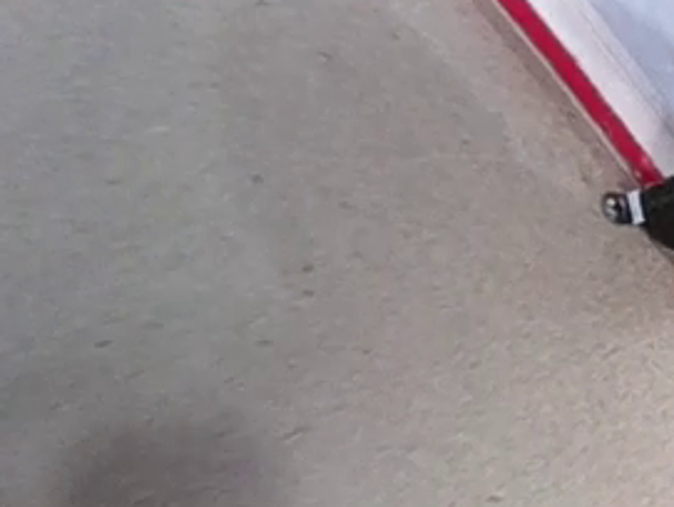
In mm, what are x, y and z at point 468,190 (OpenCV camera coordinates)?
(28, -13, 183)

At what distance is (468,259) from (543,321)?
0.072 ft

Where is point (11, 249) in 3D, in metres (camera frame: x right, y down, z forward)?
(-0.056, 0.000, 0.145)

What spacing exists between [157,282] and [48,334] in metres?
0.022

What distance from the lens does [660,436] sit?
191 millimetres

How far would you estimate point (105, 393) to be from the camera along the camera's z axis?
147 mm

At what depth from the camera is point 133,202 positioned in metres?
0.155

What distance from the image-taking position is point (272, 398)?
0.521 feet

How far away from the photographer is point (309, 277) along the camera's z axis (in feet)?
0.543

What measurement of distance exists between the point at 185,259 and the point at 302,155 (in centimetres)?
3.2

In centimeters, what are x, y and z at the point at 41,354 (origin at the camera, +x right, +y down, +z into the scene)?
(-5.0, 1.8, 14.4)

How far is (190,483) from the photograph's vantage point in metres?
0.150

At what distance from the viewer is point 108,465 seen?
0.476ft

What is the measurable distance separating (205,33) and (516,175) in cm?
7.3

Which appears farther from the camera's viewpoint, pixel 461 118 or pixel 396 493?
pixel 461 118

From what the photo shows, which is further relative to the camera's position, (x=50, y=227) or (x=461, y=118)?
(x=461, y=118)

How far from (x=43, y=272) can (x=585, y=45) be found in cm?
13.2

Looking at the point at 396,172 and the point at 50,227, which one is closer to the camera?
the point at 50,227

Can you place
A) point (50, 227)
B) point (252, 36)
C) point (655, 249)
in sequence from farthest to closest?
point (655, 249)
point (252, 36)
point (50, 227)

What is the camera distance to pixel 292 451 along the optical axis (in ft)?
0.519

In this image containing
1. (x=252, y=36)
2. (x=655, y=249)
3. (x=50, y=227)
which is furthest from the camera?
(x=655, y=249)

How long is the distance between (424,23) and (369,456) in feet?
0.302

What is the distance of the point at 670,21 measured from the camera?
23.0cm
